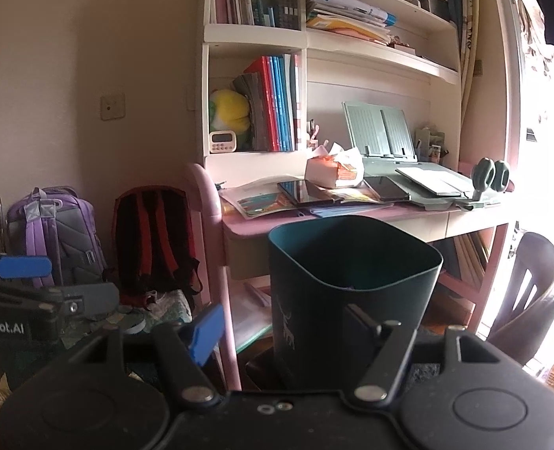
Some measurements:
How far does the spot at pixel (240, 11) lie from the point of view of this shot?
Along the camera's viewing axis, the spot at pixel (240, 11) is 69.1 cm out.
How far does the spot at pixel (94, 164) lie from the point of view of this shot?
Along the camera's viewing axis, the spot at pixel (94, 164) is 84.1 cm out.
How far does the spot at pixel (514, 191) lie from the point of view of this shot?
Along the camera's viewing axis, the spot at pixel (514, 191) is 81.6 cm out.
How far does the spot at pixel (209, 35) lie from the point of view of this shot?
Along the camera's viewing axis, the spot at pixel (209, 35) is 66.7 cm out.
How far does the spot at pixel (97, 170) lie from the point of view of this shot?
Along the camera's viewing axis, the spot at pixel (97, 170) is 85.1 cm out.
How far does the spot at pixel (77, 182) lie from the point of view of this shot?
Along the camera's viewing axis, the spot at pixel (77, 182) is 83.1 cm out.
